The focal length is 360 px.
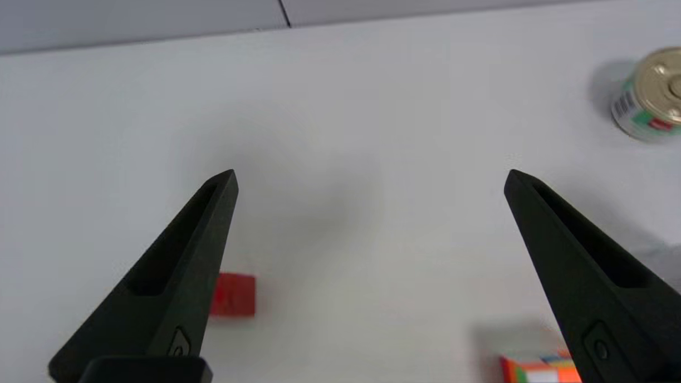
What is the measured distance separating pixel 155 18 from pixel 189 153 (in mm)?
148

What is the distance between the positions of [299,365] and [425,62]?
291mm

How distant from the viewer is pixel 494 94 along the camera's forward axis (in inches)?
12.77

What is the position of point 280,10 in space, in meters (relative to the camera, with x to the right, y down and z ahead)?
(-0.059, -0.180, 0.359)

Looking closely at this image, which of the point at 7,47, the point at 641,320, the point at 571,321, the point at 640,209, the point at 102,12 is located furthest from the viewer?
the point at 7,47

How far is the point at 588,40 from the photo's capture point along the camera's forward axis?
0.327m

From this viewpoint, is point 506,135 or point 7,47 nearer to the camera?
point 506,135

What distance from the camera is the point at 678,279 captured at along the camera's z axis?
21.5 cm

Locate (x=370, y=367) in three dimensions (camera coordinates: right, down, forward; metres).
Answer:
(0.023, 0.135, 0.271)

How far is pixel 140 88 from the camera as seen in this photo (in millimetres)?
381

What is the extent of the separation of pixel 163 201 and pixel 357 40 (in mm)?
244

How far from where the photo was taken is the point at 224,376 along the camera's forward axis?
285 millimetres

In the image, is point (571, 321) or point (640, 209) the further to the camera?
point (640, 209)

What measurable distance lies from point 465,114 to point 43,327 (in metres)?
0.420

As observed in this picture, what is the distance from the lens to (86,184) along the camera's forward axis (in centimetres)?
35.6

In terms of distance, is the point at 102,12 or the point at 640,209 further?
the point at 102,12

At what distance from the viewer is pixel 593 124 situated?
0.304 m

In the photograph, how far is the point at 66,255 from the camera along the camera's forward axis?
33.6 cm

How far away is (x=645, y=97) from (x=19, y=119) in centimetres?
59.2

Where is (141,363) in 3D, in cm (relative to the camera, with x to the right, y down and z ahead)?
(-3.2, 2.8, 5.8)

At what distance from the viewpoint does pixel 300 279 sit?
299mm

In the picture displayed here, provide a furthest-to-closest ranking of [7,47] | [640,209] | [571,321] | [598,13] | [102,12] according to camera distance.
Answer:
1. [7,47]
2. [102,12]
3. [598,13]
4. [640,209]
5. [571,321]

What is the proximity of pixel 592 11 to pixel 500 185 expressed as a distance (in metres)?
0.200
